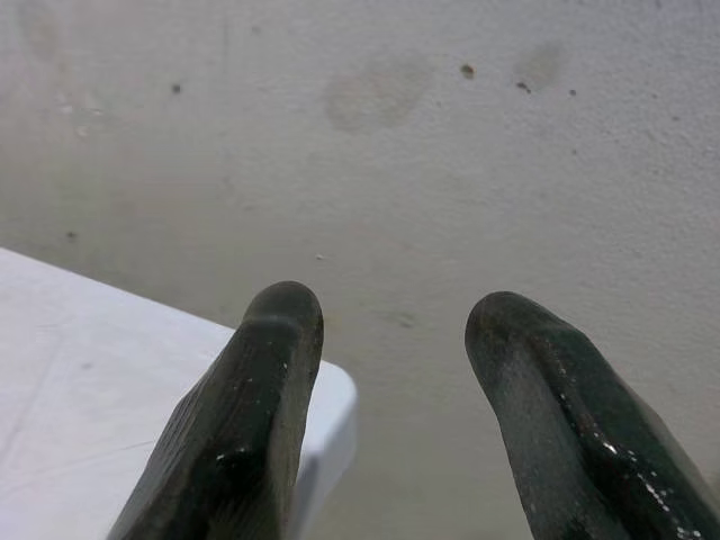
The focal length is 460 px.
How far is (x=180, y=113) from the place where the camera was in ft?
1.238

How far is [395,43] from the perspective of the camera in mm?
285

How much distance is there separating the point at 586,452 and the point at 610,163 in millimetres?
244

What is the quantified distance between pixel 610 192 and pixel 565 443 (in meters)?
0.243

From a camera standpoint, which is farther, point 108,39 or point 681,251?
point 108,39

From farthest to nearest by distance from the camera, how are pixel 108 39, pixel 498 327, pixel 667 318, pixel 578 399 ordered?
pixel 108 39
pixel 667 318
pixel 498 327
pixel 578 399

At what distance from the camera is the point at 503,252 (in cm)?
30.6

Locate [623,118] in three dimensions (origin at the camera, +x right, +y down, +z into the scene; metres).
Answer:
(0.142, -0.082, 0.248)

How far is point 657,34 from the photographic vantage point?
229mm

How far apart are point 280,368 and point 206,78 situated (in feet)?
1.141

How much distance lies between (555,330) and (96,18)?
1.479 ft

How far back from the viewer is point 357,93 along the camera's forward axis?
30.7cm

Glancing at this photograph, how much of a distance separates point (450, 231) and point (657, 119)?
133 millimetres

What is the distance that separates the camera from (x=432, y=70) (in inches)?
11.09

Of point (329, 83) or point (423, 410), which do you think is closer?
point (329, 83)

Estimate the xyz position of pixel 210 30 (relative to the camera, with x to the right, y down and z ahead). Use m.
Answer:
(-0.112, -0.175, 0.336)

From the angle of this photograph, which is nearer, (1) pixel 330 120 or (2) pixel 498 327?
(2) pixel 498 327

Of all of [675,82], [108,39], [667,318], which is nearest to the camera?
[675,82]

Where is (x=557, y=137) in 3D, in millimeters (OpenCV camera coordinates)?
(113, -76, 266)

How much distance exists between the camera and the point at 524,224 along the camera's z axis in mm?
293

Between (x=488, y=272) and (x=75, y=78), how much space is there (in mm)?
402

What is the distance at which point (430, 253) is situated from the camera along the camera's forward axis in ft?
1.085

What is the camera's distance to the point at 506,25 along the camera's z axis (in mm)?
255
